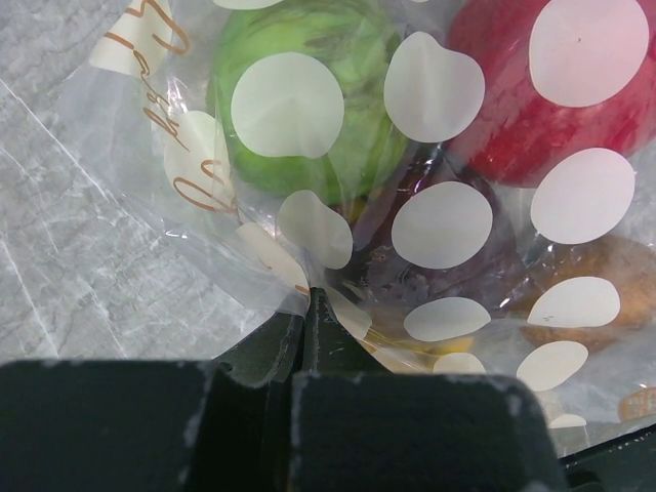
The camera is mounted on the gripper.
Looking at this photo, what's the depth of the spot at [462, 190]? 12.2cm
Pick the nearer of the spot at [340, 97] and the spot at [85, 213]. the spot at [340, 97]
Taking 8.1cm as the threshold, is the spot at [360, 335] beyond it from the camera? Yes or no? yes
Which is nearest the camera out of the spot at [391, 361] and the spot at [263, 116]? the spot at [263, 116]
